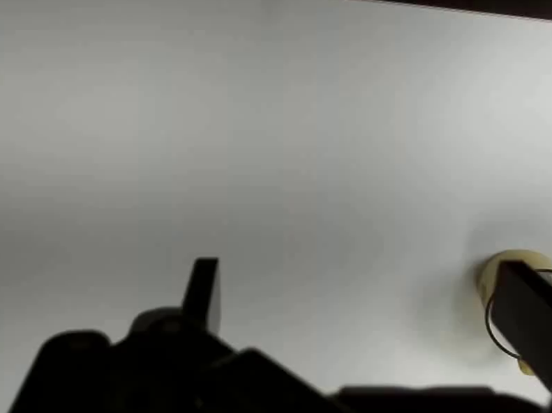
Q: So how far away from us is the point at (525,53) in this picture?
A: around 511 mm
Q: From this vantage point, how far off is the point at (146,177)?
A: around 631 mm
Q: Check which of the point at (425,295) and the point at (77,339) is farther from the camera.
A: the point at (425,295)
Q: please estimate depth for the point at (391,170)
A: around 566 mm
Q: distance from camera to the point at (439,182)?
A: around 559 mm
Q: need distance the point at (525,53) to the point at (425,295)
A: around 276 mm
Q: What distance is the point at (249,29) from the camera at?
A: around 560 mm
